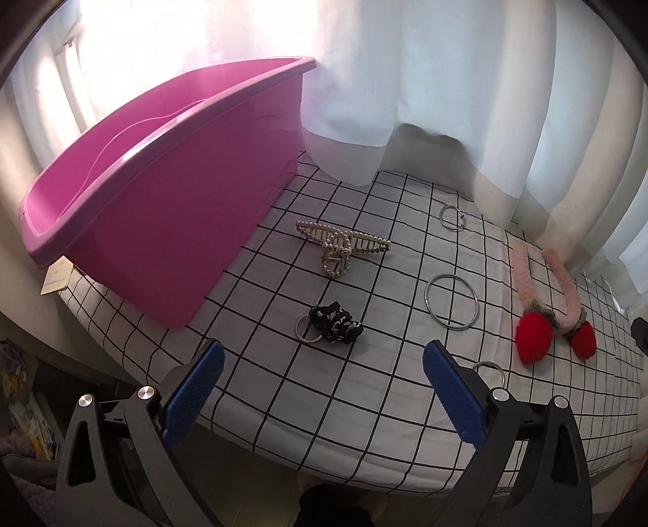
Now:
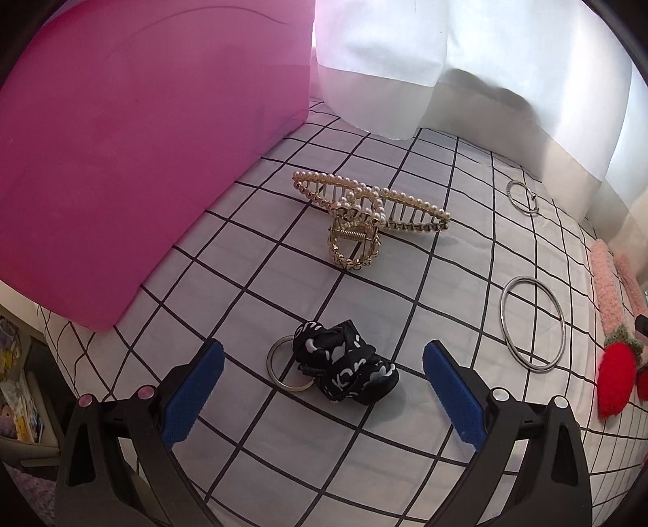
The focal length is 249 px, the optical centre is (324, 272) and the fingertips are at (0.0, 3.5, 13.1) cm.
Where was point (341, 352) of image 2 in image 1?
[334, 315]
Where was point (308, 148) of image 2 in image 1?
[300, 198]
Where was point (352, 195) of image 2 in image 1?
[332, 237]
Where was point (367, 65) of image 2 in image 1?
[338, 134]
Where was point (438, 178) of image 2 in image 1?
[387, 214]
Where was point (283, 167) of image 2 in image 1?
[285, 214]
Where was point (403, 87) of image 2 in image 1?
[364, 149]
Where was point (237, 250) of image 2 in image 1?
[266, 271]
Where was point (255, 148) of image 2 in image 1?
[265, 200]
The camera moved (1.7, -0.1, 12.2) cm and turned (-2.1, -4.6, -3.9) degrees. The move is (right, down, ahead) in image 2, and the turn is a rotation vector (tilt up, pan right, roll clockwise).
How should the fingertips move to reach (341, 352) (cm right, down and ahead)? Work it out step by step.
In image 1: (334, 315)
Lens distortion: small
With the camera's turn undone = (334, 315) rotated by (2.1, 4.6, 3.9) degrees = (351, 307)
Disparity in y = 307 - 352 = -45 px
Pixels from centre = 307 - 272 = 35 px
Depth = (focal length * move down - pixels from centre * move ahead) / disparity = (249 * (-0.1) - 35 * 12.2) / (-45) = (-24.9 - 427) / (-45) = -451.9 / (-45) = 10.0 cm
Right of the camera = (x - centre x) * depth / focal length = (341 - 324) * 10.0 / 249 = 0.7 cm
Down from the camera = (y - centre y) * depth / focal length = (352 - 272) * 10.0 / 249 = 3.2 cm
Offset = (right, down, depth) - fingertips = (0.7, 3.2, 10.0) - (0.0, 3.5, 13.1) = (0.7, -0.3, -3.1) cm
Is that point where the fingertips would close? maybe
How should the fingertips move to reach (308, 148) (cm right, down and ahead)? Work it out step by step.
In image 1: (300, 198)
Lens distortion: too large to triangulate
Estimated depth ≈ 21.8 cm
Right of the camera ≈ -1.5 cm
Down from the camera ≈ -11.8 cm
Offset = (right, down, depth) - fingertips = (-1.5, -11.8, 21.8) - (0.0, 3.5, 13.1) = (-1.5, -15.3, 8.7) cm
Is that point where the fingertips would close? no
